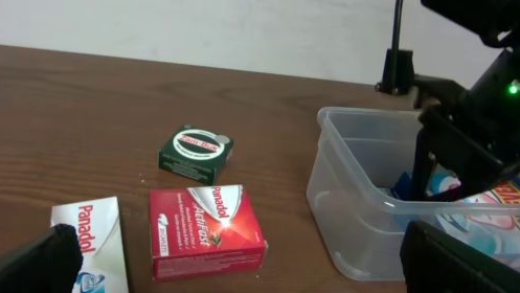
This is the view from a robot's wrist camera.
**The red box located at (207, 241) - right of the hand or not?
a) Yes
b) No**
b) No

**image from the wrist: is it up or down to get on the red box located at (207, 241)
a) up
b) down**
b) down

**How far off are the gripper fingertips from the green box located at (194, 155)?
a) 12.3 centimetres
b) 26.4 centimetres**
b) 26.4 centimetres

